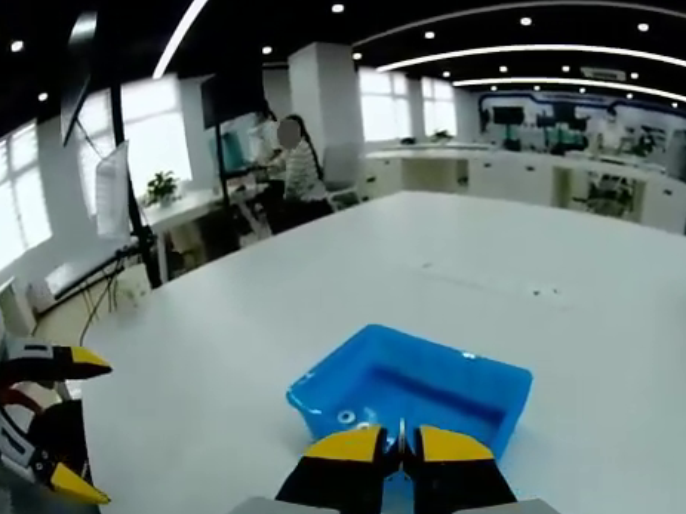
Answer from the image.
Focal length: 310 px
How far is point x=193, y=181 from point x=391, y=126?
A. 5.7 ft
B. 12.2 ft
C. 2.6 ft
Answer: B. 12.2 ft
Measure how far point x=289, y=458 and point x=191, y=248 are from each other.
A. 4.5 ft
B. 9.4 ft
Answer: B. 9.4 ft
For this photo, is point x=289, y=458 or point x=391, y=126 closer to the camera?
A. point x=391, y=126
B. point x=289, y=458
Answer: B. point x=289, y=458
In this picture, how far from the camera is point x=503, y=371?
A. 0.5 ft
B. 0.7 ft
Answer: B. 0.7 ft
